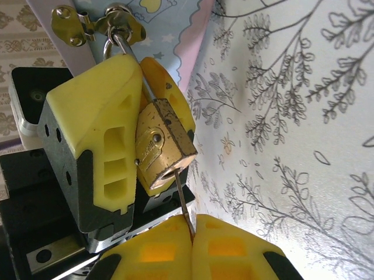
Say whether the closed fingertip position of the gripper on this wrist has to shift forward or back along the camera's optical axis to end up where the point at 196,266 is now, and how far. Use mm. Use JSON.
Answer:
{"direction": "back", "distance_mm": 35}

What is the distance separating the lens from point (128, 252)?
0.212 feet

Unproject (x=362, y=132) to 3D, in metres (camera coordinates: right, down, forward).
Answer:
(0.038, -0.002, 0.049)

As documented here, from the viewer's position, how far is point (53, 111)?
8.8 centimetres

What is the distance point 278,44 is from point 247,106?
0.103 ft

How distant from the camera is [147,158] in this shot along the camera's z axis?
91 mm

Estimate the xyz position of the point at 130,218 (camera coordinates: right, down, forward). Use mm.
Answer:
(-28, 38, 110)

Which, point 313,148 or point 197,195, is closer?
point 313,148

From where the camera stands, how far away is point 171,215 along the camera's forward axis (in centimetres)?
14.2

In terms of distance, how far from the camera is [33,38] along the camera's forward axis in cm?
64.7

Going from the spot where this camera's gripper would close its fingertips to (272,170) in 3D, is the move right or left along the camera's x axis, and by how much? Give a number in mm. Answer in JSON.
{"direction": "right", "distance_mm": 31}

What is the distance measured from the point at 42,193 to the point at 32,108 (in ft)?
0.191

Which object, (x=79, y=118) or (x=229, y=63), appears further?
(x=229, y=63)

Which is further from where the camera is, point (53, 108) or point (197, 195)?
point (197, 195)

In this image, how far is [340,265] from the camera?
62mm

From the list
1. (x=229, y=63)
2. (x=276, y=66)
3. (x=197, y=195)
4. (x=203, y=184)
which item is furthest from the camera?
(x=197, y=195)

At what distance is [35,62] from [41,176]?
69.7 centimetres

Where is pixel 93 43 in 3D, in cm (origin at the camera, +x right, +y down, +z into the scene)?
(-4.7, -4.7, 11.1)

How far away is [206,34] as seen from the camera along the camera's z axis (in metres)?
0.131

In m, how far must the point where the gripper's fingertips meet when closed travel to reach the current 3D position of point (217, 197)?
0.074

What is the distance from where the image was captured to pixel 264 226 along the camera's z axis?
0.333 feet

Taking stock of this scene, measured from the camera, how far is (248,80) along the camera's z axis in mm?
94

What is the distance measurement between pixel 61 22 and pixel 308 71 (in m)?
0.098

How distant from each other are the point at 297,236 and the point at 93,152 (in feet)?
0.256

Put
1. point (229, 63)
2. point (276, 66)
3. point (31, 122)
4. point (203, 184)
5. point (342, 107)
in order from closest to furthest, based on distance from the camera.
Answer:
point (342, 107) → point (276, 66) → point (229, 63) → point (31, 122) → point (203, 184)

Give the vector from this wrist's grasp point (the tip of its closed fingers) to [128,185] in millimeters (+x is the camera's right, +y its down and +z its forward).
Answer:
(-28, -16, 6)

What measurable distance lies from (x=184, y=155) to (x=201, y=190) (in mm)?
134
